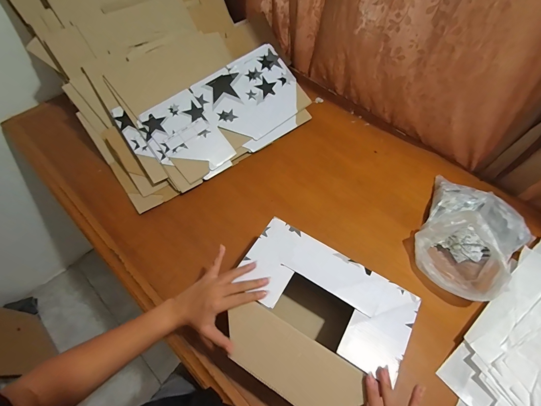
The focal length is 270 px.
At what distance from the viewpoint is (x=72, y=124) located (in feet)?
2.449

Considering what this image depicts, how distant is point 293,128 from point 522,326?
63.2 cm

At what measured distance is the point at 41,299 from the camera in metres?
1.175

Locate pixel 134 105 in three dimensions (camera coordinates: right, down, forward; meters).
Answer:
(-0.354, -0.254, 0.715)

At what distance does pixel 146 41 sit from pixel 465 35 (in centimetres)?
69.2

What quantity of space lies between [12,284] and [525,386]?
1.614 metres

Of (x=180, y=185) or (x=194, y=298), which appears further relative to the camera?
(x=180, y=185)

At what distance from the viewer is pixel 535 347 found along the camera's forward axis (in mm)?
471

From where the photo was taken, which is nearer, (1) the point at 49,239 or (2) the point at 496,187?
(2) the point at 496,187

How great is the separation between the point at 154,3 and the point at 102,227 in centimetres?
56.9

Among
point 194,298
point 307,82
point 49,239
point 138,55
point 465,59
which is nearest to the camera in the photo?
point 194,298

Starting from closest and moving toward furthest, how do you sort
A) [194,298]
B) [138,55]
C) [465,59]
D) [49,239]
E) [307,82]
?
[194,298] → [465,59] → [138,55] → [307,82] → [49,239]

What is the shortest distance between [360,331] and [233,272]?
0.211 m

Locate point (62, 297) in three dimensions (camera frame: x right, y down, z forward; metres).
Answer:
(-0.880, 0.402, 1.162)

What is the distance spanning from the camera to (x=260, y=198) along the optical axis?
25.91 inches

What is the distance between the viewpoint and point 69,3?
610mm

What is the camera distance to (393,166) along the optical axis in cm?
70.9

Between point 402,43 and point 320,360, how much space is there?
24.79 inches

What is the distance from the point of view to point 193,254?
1.912 ft

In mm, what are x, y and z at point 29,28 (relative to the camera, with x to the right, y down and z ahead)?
(-541, -393, 617)

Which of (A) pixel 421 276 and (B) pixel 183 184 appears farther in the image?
(B) pixel 183 184

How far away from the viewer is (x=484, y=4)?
1.483ft

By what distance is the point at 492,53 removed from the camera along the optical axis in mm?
500
